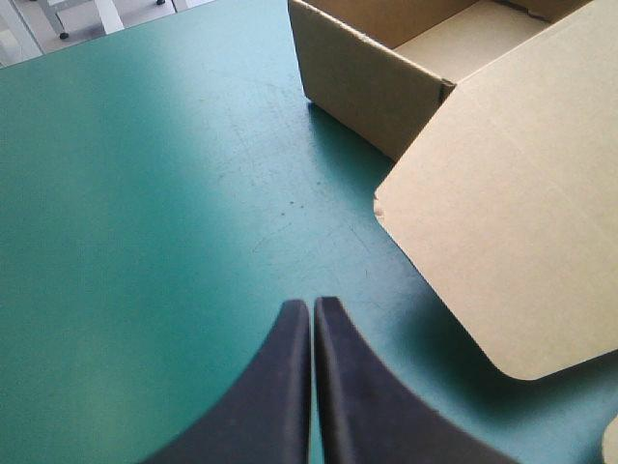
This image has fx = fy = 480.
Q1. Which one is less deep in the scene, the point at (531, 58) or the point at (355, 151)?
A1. the point at (531, 58)

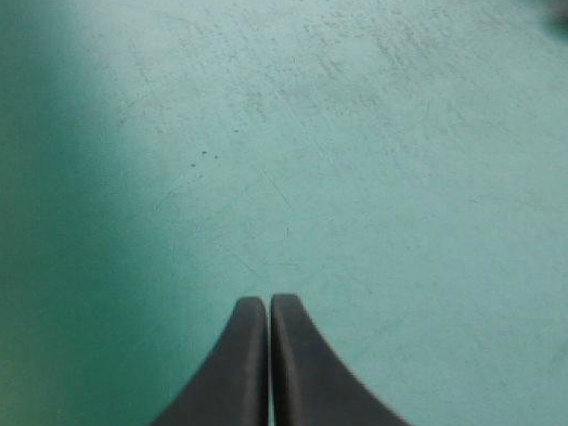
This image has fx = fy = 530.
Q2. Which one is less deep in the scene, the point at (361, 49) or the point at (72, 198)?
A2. the point at (72, 198)

